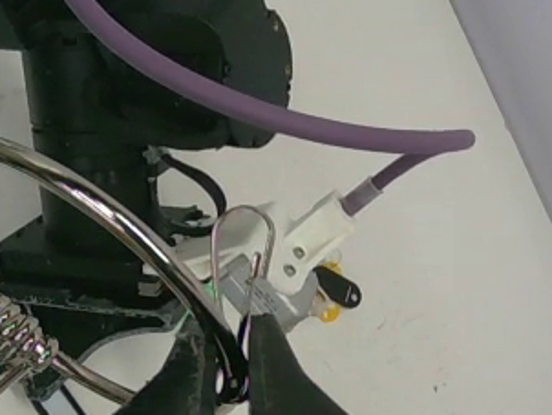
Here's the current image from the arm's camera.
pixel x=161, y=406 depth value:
3.5 in
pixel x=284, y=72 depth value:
11.6 in
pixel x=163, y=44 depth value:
10.4 in
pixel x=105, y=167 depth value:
12.2 in
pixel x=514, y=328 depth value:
26.9 in
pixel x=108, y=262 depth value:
12.9 in
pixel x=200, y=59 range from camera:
10.3 in
